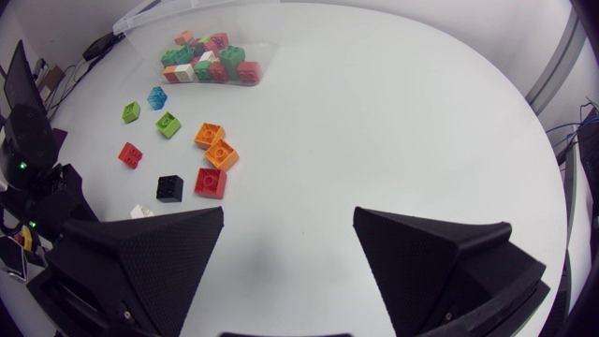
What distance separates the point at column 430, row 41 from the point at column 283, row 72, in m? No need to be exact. roughly 0.40 metres
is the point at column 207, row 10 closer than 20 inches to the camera yes
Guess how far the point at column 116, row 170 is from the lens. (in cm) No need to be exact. roughly 28 centimetres
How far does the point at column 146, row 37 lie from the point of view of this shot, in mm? roughly 251 millimetres
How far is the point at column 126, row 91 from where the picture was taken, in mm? roughly 394 millimetres
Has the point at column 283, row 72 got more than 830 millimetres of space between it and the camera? no
